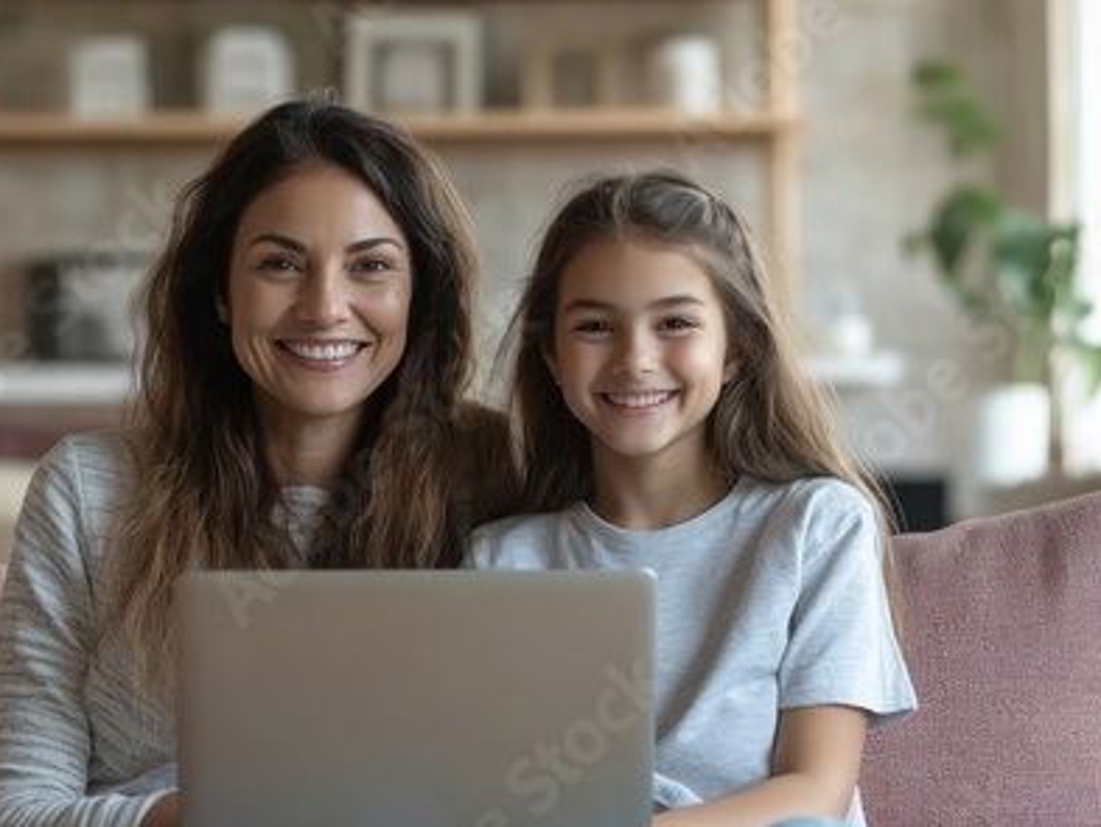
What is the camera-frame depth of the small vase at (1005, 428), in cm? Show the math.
Edges: (1011, 384), (1011, 485)
Actual size parallel to the image plane ≈ 20.0 cm
Size in the image = 485 − 384 = 101 px
Focal length ≈ 2120 px
Depth = focal length × actual size ÷ size in the image = 2120 × 20.0 ÷ 101 = 419.8 cm
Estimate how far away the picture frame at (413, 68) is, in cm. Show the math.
Edges: (345, 62), (482, 62)
Actual size parallel to the image plane ≈ 30.5 cm
Size in the image = 482 − 345 = 137 px
Depth = focal length × actual size ÷ size in the image = 2120 × 30.5 ÷ 137 = 472.0 cm
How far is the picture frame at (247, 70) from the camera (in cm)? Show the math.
Edges: (199, 70), (295, 70)
Actual size parallel to the image plane ≈ 20.9 cm
Size in the image = 295 − 199 = 96 px
Depth = focal length × actual size ÷ size in the image = 2120 × 20.9 ÷ 96 = 461.5 cm
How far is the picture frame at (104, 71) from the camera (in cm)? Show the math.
Edges: (67, 75), (149, 75)
Actual size parallel to the image plane ≈ 18.0 cm
Size in the image = 149 − 67 = 82 px
Depth = focal length × actual size ÷ size in the image = 2120 × 18.0 ÷ 82 = 465.4 cm
